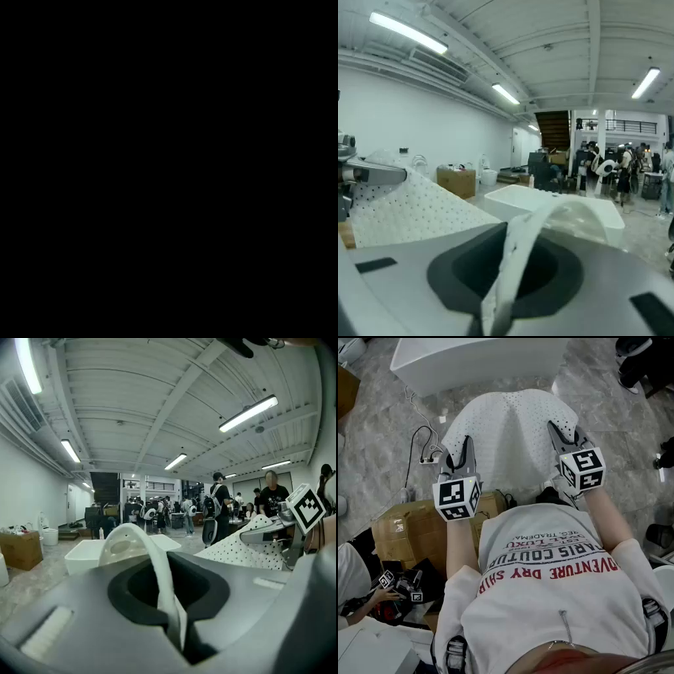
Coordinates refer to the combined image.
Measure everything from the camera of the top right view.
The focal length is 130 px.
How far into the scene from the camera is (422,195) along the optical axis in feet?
0.692

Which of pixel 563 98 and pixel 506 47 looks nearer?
pixel 506 47

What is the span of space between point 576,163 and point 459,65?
14.293 ft

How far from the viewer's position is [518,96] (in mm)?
3650

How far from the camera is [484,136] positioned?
4399mm

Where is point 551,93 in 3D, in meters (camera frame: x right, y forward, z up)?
(1.361, 3.319, 2.229)

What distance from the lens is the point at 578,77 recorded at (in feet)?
7.389

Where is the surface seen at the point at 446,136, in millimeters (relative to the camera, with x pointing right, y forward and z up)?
(-1589, 3188, 821)

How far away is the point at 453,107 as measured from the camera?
10.513 ft

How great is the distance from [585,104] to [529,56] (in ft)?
8.957

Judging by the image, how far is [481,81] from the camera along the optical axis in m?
2.883

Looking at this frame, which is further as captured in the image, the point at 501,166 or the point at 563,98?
the point at 501,166

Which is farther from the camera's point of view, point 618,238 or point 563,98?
point 563,98

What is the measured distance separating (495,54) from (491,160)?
3.563 meters

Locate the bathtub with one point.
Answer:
[508,203]

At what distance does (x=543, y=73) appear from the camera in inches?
93.63

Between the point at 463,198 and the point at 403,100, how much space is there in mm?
2566

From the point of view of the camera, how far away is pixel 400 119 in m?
2.145
